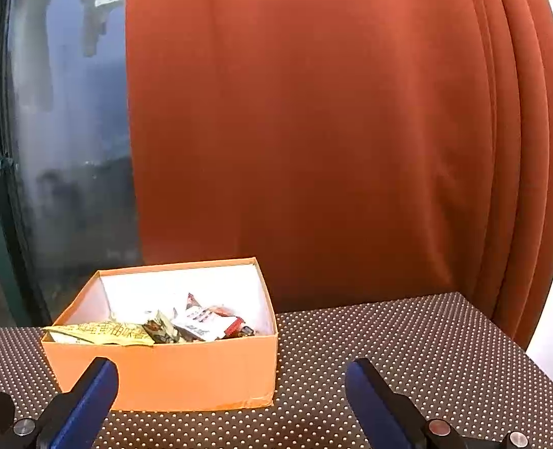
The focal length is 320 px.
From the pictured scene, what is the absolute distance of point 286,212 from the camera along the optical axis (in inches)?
24.62

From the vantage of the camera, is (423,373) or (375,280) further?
(375,280)

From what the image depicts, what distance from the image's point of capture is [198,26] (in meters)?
0.507

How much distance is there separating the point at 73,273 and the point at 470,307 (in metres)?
1.022

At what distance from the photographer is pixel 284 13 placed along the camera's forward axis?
1.708 feet

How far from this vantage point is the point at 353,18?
538 mm

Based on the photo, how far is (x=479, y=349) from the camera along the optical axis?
47.7cm

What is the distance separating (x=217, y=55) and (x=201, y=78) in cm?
5.6

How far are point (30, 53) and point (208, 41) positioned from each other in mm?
505

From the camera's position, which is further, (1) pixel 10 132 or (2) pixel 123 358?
(1) pixel 10 132

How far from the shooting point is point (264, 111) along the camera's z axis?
1.866ft

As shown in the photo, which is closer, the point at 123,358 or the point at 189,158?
the point at 123,358

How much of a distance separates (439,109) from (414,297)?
1.477 feet

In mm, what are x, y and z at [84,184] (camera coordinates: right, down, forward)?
(-471, -114, 682)

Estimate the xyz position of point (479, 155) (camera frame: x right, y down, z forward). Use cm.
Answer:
(48.3, -17.8, 62.7)

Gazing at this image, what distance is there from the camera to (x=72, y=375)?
12.95 inches

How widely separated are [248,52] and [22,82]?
598 millimetres

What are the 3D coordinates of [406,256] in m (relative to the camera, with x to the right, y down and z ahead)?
(0.302, 0.066, 0.690)

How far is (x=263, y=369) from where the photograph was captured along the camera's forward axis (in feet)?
1.190

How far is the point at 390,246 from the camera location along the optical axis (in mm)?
677

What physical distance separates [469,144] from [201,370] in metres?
0.721
